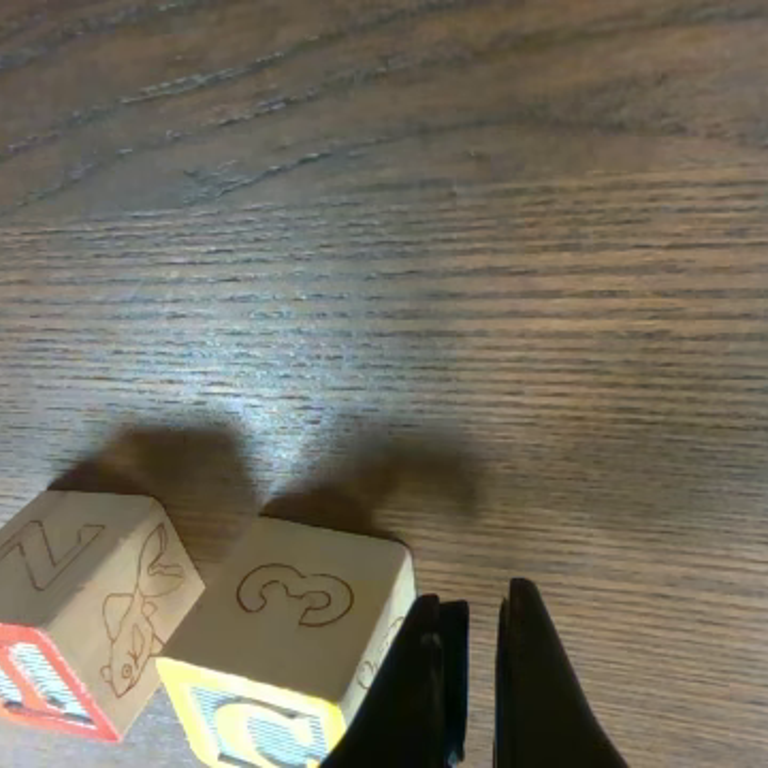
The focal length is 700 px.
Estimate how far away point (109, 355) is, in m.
0.111
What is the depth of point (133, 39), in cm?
8.1
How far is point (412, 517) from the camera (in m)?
0.112
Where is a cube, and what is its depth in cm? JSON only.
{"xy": [52, 617], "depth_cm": 10.6}
